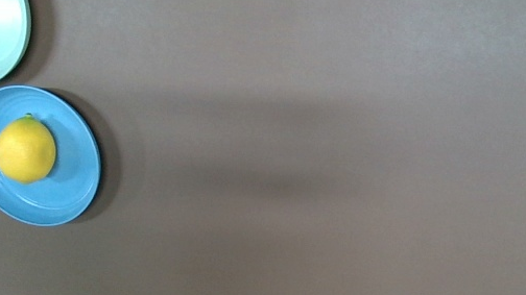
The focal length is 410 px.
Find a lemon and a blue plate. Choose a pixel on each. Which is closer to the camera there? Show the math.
Lemon: at (26, 144), depth ≈ 50.6 cm
Blue plate: at (54, 199), depth ≈ 57.6 cm
Compare the depths: 50.6 < 57.6
Closer: lemon
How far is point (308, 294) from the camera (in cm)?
56.5
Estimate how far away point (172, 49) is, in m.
0.511
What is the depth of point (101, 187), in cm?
57.1
